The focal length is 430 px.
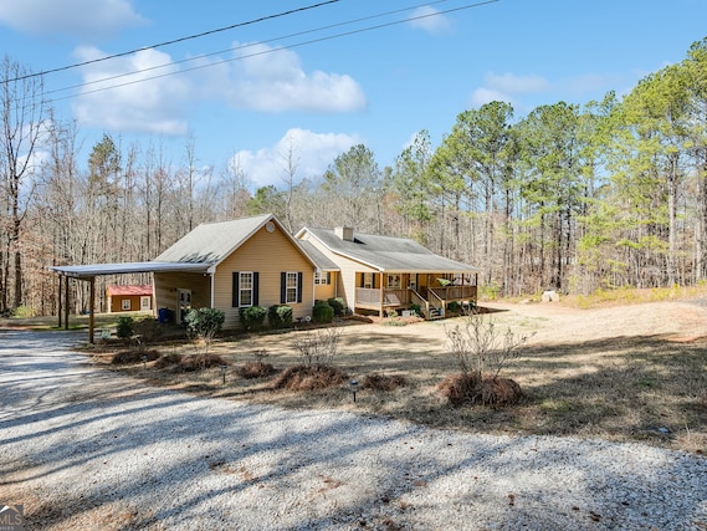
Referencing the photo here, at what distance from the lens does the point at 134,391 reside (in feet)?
27.4

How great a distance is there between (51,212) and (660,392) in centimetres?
3172

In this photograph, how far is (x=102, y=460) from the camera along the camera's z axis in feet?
17.1

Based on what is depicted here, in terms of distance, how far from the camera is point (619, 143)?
27664 millimetres

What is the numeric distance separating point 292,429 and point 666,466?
14.1 feet

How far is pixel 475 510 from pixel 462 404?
2876mm

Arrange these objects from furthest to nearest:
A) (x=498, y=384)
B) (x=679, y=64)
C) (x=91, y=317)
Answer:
(x=679, y=64) → (x=91, y=317) → (x=498, y=384)

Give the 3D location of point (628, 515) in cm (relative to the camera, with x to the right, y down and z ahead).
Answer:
(231, 210, 370)

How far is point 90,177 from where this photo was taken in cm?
3065

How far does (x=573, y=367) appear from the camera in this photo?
893 centimetres

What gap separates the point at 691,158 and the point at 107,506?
1250 inches

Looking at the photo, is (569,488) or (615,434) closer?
(569,488)

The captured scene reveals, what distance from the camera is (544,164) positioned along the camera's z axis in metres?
32.0

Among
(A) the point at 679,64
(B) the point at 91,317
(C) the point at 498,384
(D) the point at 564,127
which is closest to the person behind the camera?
(C) the point at 498,384

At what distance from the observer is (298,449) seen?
533cm

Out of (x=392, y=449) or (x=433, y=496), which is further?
(x=392, y=449)

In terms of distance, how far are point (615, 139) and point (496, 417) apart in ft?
93.1

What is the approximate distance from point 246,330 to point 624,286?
23525mm

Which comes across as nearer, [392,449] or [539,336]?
[392,449]

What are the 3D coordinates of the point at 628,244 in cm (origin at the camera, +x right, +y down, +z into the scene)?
(1681, -130, 2692)

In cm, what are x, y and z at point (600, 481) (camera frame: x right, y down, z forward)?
(238, 208, 422)

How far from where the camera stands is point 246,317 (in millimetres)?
18022

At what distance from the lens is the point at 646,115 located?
25673 millimetres
